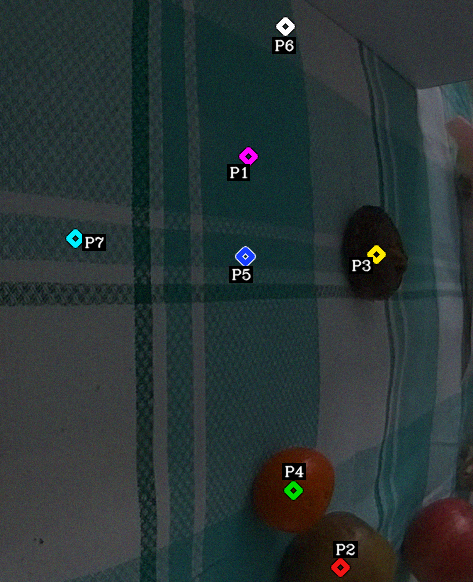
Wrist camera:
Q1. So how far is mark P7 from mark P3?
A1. approx. 14.9 centimeters

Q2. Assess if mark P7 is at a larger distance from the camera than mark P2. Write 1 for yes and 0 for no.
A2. 0

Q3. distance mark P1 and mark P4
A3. approx. 12.0 centimeters

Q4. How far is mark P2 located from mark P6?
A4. approx. 22.9 centimeters

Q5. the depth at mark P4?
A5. approx. 17.7 centimeters

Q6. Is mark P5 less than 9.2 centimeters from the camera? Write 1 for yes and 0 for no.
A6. 0

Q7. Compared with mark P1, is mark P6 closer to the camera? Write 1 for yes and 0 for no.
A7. 0

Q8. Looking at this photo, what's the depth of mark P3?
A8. approx. 23.5 centimeters

